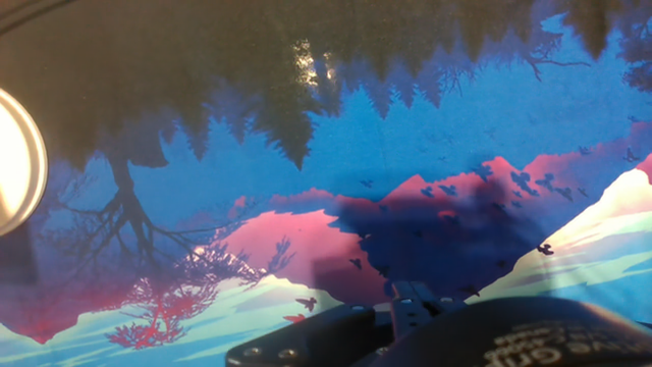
Find the real distance, not the image one, between point x=239, y=128 and point x=398, y=266. Give it in cm. Just the number. 19.3
What is the distance between point x=145, y=65 and point x=314, y=84, measured point to point? Give it in cm. Just the number. 14.8
Find the depth of point x=275, y=85. Give it in cm. Just the number. 40.8
I'd like the distance from the camera to point x=108, y=216. Give it in cm. Just the number. 42.0
Distance of point x=398, y=266 from the lens? Give it in cm. Just the number. 43.2
How far back from the lens is point x=319, y=283? Give it in cm. Just the number. 43.2
From the camera, how far is point x=314, y=84? Give it in cm. Just the number. 40.8
depth from camera for point x=145, y=65
Give it in cm. Just the number. 40.4
